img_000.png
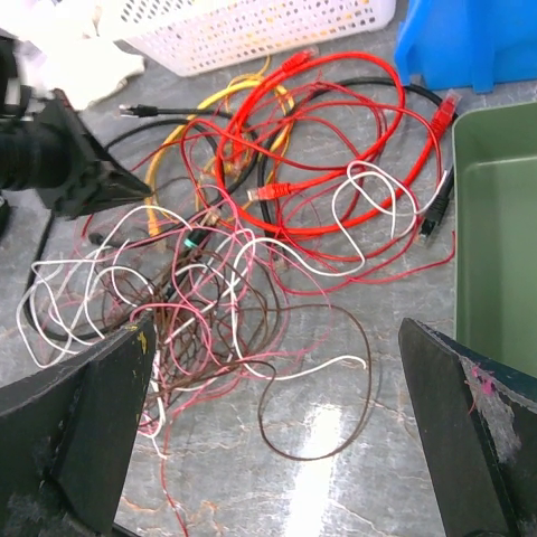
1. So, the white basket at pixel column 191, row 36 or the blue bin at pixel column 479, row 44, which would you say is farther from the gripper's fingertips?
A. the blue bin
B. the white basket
B
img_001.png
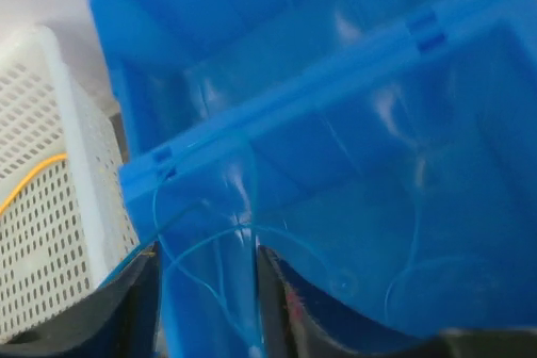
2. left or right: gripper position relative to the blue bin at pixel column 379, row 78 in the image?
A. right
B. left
B
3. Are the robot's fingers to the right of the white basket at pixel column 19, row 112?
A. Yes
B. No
A
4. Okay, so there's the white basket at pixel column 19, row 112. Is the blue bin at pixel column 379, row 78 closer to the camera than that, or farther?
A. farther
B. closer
B
